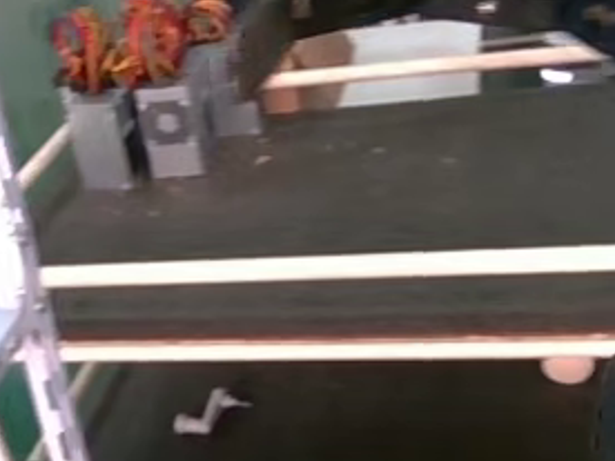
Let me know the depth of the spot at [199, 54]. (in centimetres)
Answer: 163.4 cm
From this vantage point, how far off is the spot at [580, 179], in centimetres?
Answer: 142.5 cm
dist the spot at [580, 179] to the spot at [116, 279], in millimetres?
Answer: 670 mm
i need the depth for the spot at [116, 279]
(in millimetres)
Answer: 1246 mm
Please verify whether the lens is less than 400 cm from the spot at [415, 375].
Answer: Yes
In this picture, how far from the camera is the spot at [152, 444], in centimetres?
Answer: 161.8 cm
